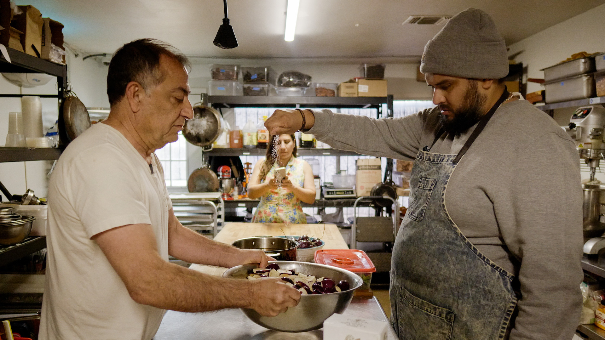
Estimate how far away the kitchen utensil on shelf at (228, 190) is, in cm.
505.9
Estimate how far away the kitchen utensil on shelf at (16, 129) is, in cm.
244.7
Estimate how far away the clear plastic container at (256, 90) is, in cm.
508.2
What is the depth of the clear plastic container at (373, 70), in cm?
512.5
